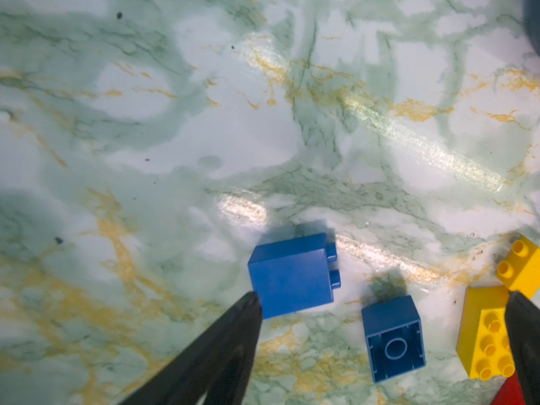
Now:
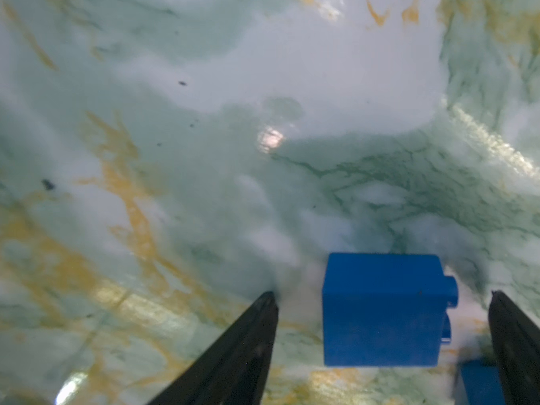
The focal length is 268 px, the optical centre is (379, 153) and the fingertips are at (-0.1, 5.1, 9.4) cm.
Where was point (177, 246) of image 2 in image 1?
[150, 264]
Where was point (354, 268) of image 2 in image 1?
[269, 250]
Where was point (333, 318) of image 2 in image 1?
[259, 287]
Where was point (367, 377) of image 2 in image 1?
[302, 338]
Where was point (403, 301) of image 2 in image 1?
[299, 259]
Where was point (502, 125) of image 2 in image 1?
[338, 147]
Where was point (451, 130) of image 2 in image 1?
[310, 156]
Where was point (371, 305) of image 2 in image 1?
[280, 266]
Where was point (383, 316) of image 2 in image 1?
[289, 272]
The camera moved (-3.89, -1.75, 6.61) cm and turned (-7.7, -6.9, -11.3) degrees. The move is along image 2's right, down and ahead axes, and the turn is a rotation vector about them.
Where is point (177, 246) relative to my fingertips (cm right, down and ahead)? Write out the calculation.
Match in image 1: (150, 264)
Lens distortion: small
With the camera's turn undone = (150, 264) rotated by (7.7, 6.9, 11.3) degrees = (195, 179)
Disparity in y = 179 - 246 = -67 px
Pixels from centre = 179 - 153 = 26 px
Depth = (focal length * move down - pixels from centre * move ahead) / disparity = (268 * (-1.75) - 26 * 6.61) / (-67) = (-469 - 171.86) / (-67) = -640.86 / (-67) = 9.6 cm
Right of the camera ~ -7.3 cm
Down from the camera ~ 3.1 cm
From the fingertips = (right, down, depth) - fingertips = (-7.3, 3.1, 9.6) - (-0.1, 5.1, 9.4) = (-7.2, -2.0, 0.2) cm
Would closing now pinch that exact spot? no
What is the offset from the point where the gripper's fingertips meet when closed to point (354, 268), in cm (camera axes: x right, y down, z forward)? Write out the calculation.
Match in image 1: (269, 250)
Lens distortion: small
With the camera's turn undone = (269, 250) rotated by (7.7, 6.9, 11.3) degrees = (296, 190)
Disparity in y = 190 - 268 = -78 px
Pixels from centre = 190 - 153 = 37 px
Depth = (focal length * move down - pixels from centre * move ahead) / disparity = (268 * (-1.75) - 37 * 6.61) / (-78) = (-469 - 244.57) / (-78) = -713.57 / (-78) = 9.1 cm
Right of the camera ~ -0.9 cm
Down from the camera ~ 3.7 cm
From the fingertips = (right, down, depth) - fingertips = (-0.9, 3.7, 9.1) - (-0.1, 5.1, 9.4) = (-0.8, -1.4, -0.3) cm
Would closing now pinch that exact spot? maybe
